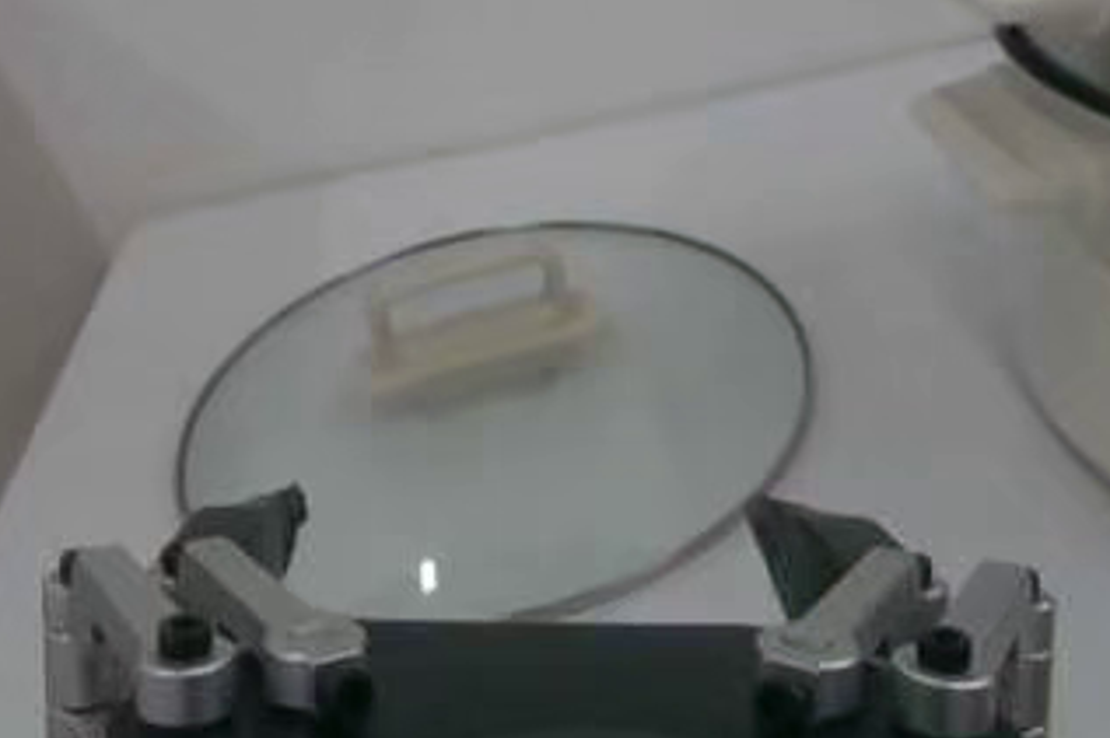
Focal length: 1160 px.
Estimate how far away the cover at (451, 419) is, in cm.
51.9
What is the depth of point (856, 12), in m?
0.72
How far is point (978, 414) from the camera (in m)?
0.44
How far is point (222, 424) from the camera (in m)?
0.53
